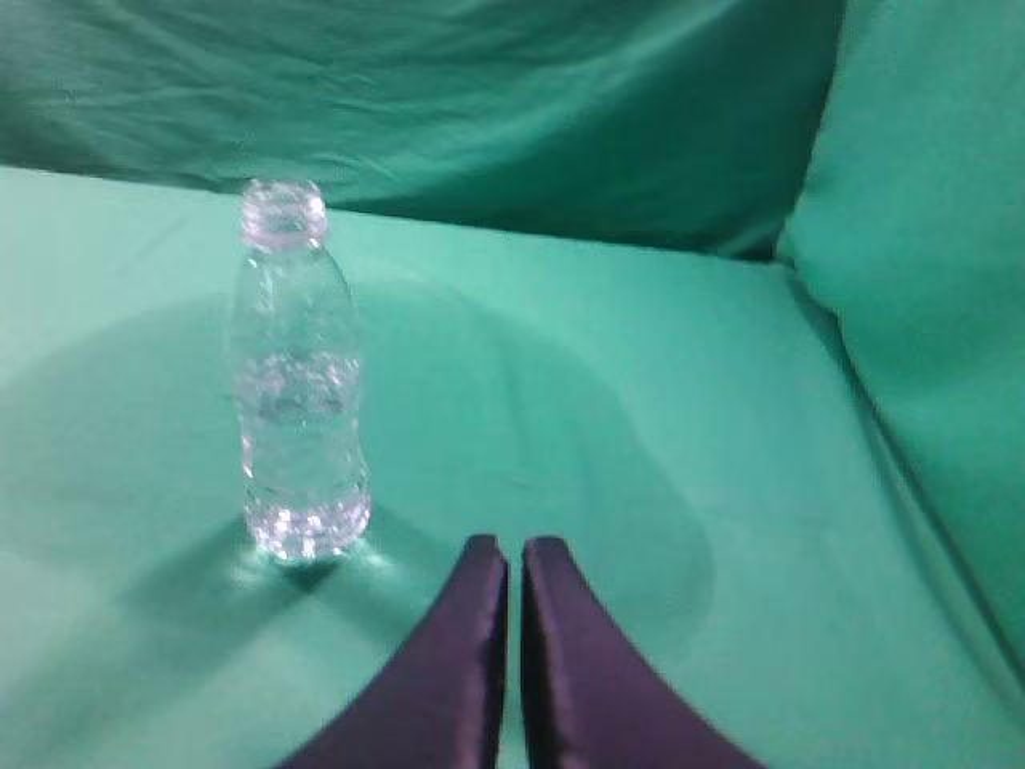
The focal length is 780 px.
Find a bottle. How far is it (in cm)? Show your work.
Location: (293, 343)
Endpoints: (275, 181), (316, 560)
Span in the image = sqrt((316 - 275)^2 + (560 - 181)^2) = 381 px
Physical span ≈ 17.5 cm
Depth = focal length * physical span / span in the image = 780 * 17.5 / 381 = 35.8 cm
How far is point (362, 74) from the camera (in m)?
0.71
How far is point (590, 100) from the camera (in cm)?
69.2
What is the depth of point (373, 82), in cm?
71.4
